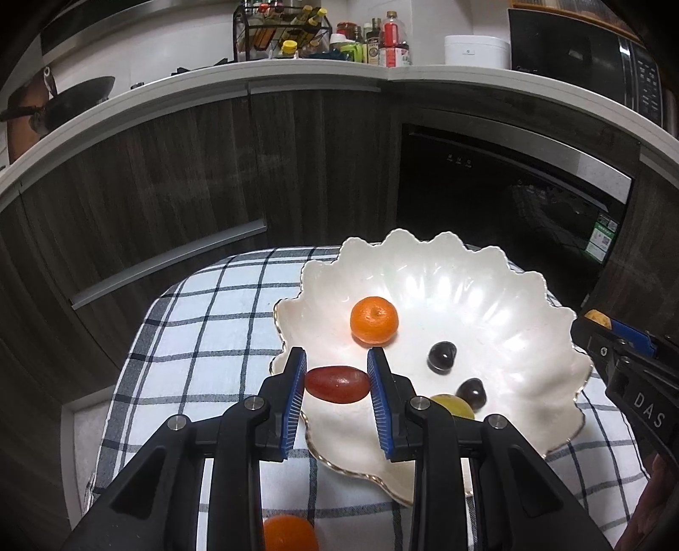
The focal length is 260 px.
Q: Looking at this photo, what's the depth of the small orange at pixel (374, 319)?
A: 23.5 cm
Q: What's the extra depth of point (224, 150) beyond the checked cloth at pixel (211, 321)?
A: 18.6 cm
Q: How far does the white scalloped bowl at pixel (500, 271) lie from the point of view of this shot?
A: 26.1 cm
Q: Am I right that point (315, 109) is closer to the camera than point (295, 492), or not? Reply YES or NO.
A: NO
Q: Out of point (490, 288) and point (247, 250), which is closer in?
A: point (490, 288)
Q: Give me the range from the camera to point (377, 216).
A: 81.2 cm
Q: What is the depth value of point (221, 285)?
A: 33.7 cm
